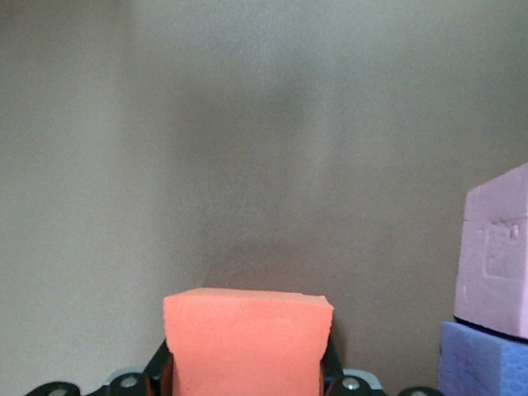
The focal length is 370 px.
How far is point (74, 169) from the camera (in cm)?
20.1
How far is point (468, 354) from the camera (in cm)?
15.3
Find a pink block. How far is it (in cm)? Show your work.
Pixel: (516, 287)
Edge pixels: (516, 168), (516, 335)
Size in pixels = 335 - 168 = 167 px
Actual size: about 6.3 cm
Depth = focal length * actual size / size in pixels = 370 * 6.3 / 167 = 14.0 cm
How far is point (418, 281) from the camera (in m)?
0.18
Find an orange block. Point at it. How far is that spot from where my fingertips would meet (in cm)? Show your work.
Where the fingertips would meet: pixel (249, 361), depth: about 16.4 cm
Orange block: pixel (247, 350), depth: about 12.8 cm
Ahead = object depth - fingertip depth = 12.8 - 16.4 = -3.6 cm
Right of the fingertips: about 0.2 cm
Down from the fingertips: about -1.8 cm
Total distance = sqrt(ahead^2 + right^2 + down^2) = sqrt((-3.6)^2 + 0.2^2 + (-1.8)^2) = 4.0 cm
